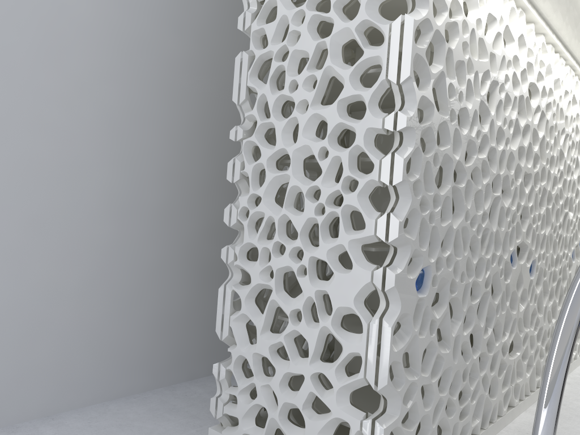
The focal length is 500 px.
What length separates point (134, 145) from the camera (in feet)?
12.7

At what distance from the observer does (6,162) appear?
318cm

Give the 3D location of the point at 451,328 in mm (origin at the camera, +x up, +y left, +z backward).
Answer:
(-675, -981, -3048)

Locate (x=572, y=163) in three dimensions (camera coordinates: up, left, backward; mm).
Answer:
(544, -2837, -5048)

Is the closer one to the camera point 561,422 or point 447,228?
point 447,228

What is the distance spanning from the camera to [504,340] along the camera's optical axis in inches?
148

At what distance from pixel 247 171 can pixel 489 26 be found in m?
1.84

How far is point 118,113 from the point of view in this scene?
12.3 ft

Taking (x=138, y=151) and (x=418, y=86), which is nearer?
(x=418, y=86)

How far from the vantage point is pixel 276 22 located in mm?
3014

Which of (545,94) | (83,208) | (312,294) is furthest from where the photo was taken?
(545,94)

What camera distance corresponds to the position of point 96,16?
11.7 ft

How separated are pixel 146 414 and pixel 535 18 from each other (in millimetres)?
4091

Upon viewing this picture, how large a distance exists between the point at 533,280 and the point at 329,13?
9.45 feet

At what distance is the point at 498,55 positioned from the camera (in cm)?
331

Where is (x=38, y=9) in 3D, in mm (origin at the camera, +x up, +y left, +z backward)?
(1354, 1638, -3275)

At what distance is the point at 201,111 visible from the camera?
432cm

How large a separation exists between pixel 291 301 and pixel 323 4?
5.68 feet

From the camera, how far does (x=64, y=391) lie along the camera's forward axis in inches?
140

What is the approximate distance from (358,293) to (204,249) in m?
2.18

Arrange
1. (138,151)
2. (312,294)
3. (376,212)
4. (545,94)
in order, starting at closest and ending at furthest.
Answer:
(376,212) < (312,294) < (138,151) < (545,94)

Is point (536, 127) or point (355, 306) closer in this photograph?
point (355, 306)

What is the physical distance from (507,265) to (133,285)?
112 inches
